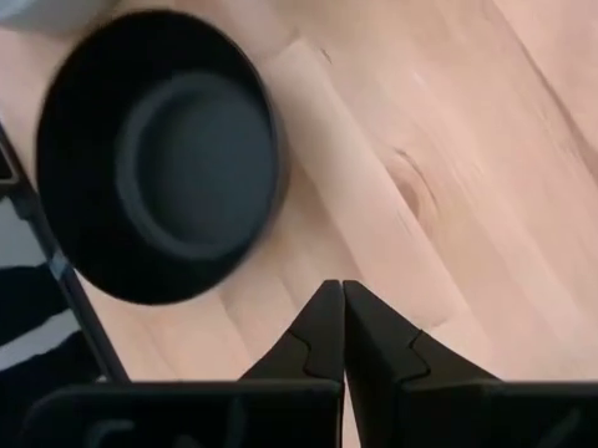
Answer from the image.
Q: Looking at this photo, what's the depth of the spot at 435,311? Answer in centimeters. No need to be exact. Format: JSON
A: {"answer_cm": 23}
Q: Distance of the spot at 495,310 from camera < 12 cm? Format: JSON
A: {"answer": false}
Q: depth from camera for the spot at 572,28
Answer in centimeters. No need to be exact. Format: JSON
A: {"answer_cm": 20}
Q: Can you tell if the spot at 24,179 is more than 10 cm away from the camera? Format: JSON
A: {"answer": true}
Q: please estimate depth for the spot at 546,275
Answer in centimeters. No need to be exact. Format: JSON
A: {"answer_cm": 21}
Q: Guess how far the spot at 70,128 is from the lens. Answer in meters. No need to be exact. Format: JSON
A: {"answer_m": 0.26}
